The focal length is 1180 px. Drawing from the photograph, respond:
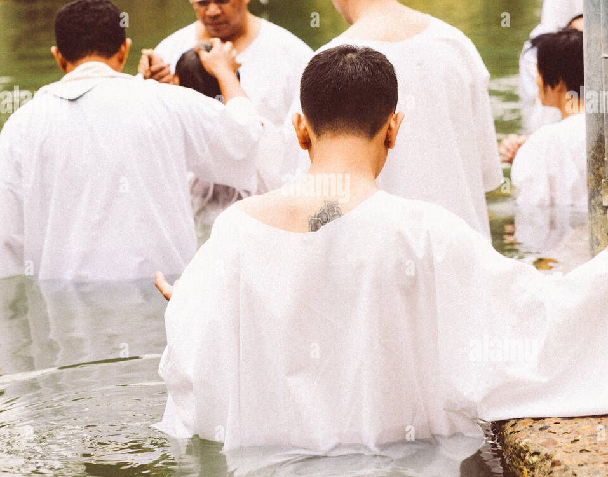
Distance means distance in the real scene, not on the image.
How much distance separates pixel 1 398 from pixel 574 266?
281 centimetres

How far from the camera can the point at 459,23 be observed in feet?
59.8

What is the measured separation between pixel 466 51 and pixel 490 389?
183 cm

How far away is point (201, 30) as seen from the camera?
6.58 meters

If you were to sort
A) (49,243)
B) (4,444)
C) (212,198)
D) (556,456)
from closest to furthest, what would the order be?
(556,456) → (4,444) → (49,243) → (212,198)

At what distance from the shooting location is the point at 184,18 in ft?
68.5

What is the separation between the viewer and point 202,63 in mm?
5966

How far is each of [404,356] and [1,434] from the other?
145cm

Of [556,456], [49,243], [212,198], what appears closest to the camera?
[556,456]

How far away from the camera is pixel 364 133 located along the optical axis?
11.0ft

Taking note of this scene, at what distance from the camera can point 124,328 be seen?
5.24 metres

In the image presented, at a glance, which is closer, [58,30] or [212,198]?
[58,30]

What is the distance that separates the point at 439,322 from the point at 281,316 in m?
0.46

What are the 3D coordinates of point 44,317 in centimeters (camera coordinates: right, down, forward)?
(-119, 36, 545)

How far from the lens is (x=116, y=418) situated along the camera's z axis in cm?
404

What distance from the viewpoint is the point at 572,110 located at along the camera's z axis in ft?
22.5

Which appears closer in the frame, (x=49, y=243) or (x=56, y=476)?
(x=56, y=476)

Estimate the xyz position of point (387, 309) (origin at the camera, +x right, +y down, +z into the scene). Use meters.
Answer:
(0.24, 0.20, 3.36)

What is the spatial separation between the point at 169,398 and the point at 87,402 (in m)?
0.66

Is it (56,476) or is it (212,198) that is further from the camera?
(212,198)

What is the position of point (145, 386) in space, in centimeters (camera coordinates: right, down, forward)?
(-59, 55, 440)

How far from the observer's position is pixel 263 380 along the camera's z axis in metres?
3.42

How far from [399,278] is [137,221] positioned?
242 cm
